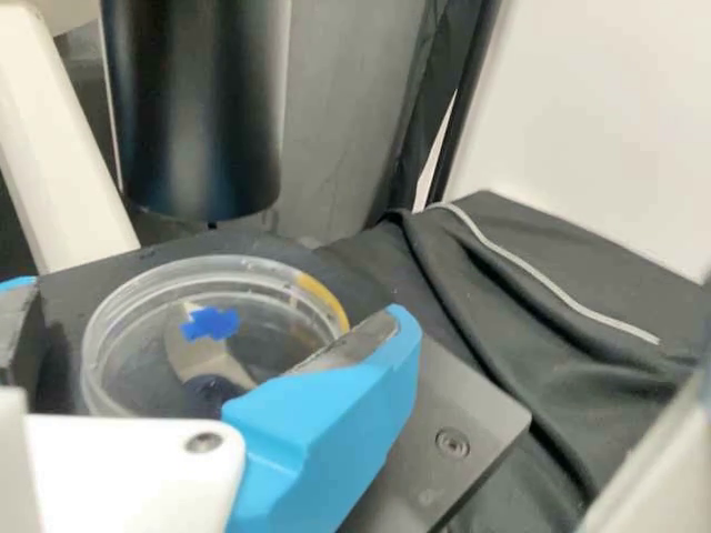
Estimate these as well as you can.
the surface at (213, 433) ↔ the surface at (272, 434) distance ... 0.008 meters
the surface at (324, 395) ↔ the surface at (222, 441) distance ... 0.019 meters
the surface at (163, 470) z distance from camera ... 0.060 meters
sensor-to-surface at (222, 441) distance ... 0.066 meters
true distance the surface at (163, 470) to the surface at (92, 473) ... 0.008 meters
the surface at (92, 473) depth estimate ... 0.058 meters
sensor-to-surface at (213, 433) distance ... 0.067 meters
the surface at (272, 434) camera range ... 0.070 meters
